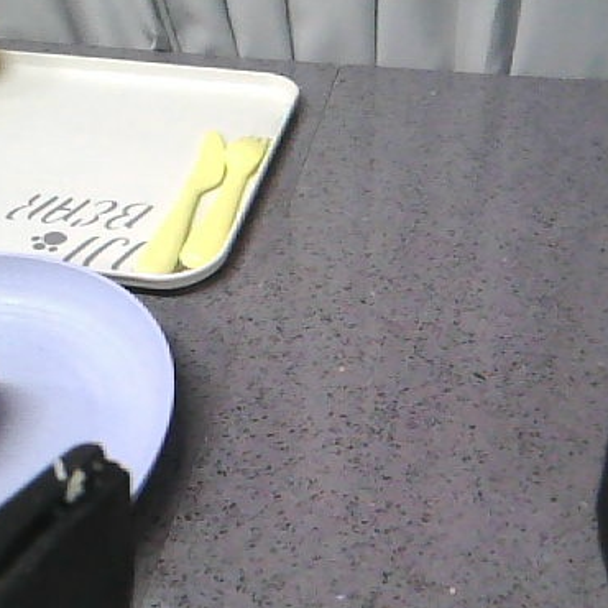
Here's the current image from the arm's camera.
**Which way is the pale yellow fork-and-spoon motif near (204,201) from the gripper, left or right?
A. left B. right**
A. left

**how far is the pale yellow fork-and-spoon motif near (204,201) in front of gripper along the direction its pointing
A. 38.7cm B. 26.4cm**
A. 38.7cm

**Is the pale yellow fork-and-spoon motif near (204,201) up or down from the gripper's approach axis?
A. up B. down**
B. down

